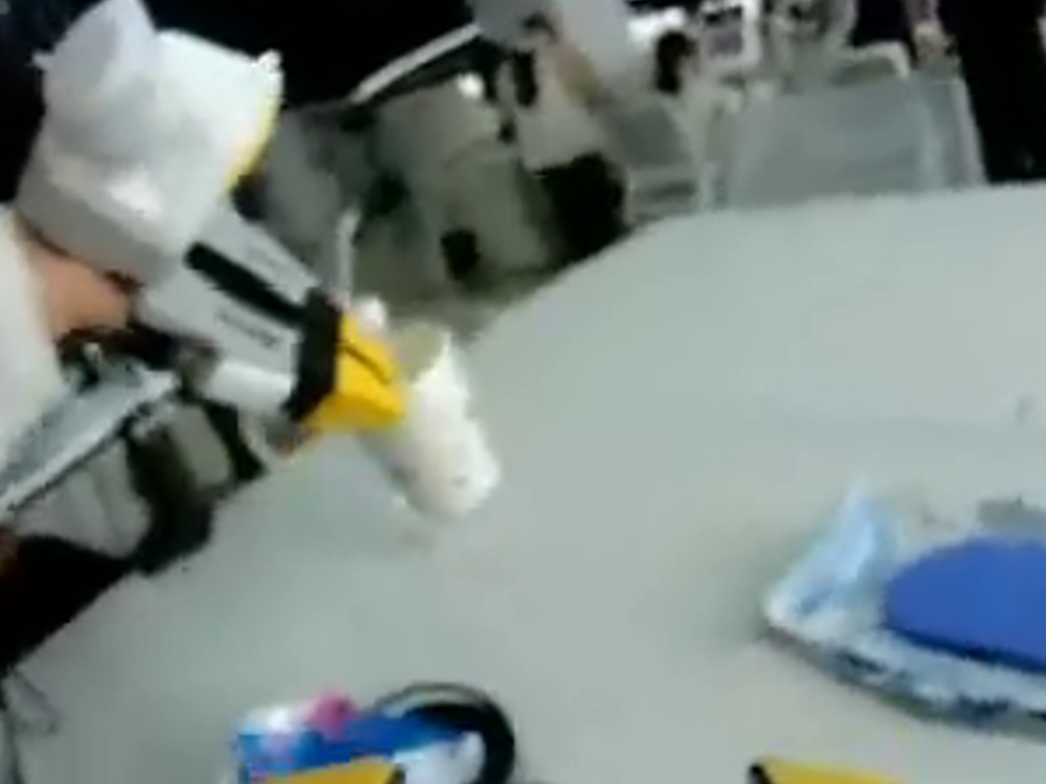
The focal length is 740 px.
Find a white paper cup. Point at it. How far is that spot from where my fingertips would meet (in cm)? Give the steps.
Where the fingertips would meet: pixel (618, 737), depth ≈ 12.8 cm
White paper cup: pixel (435, 456), depth ≈ 34.2 cm
Forward = object depth − fingertip depth = 34.2 − 12.8 = 21.4 cm
Right of the fingertips ≈ -6.7 cm
Down from the fingertips ≈ -4.5 cm
Total distance = √(forward² + right² + down²) = √(21.4² + (-6.7)² + (-4.5)²) = 22.9 cm
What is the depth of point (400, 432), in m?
0.32
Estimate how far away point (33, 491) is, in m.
0.62
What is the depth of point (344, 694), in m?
0.41
